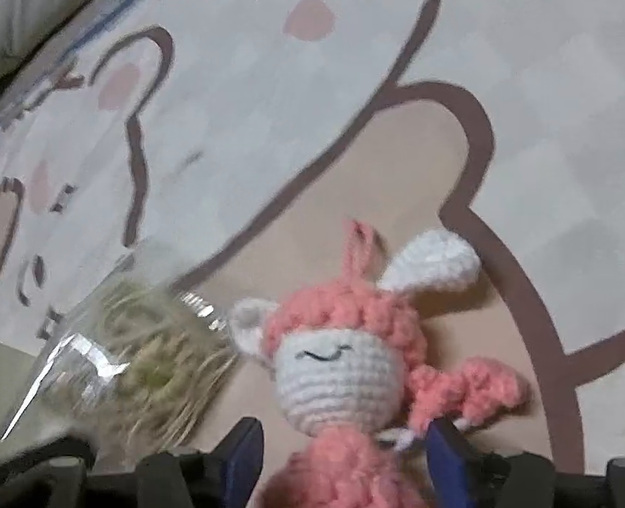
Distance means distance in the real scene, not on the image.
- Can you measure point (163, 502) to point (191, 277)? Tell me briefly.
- Around 19.9 cm.
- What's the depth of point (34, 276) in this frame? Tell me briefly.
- Roughly 36.2 cm.
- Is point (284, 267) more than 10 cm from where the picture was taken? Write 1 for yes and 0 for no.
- 1
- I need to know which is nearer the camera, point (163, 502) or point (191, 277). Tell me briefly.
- Going with point (163, 502).
